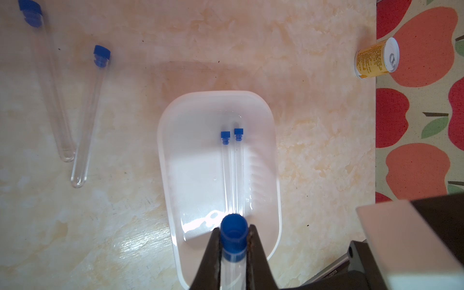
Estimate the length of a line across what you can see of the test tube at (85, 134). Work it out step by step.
Real size: about 16.3 cm
Opposite edges: (75, 187), (102, 46)
Apparent size = sqrt((102 - 75)^2 + (187 - 46)^2) = 144 px
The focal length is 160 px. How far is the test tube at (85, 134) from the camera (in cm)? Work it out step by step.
Distance = focal length * real size / apparent size = 160 * 16.3 / 144 = 18.1 cm
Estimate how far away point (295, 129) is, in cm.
35.2
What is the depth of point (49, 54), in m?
0.183
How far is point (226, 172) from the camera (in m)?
0.283
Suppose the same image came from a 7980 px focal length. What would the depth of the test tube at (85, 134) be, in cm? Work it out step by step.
Distance = focal length * real size / apparent size = 7980 * 16.3 / 144 = 903.3 cm
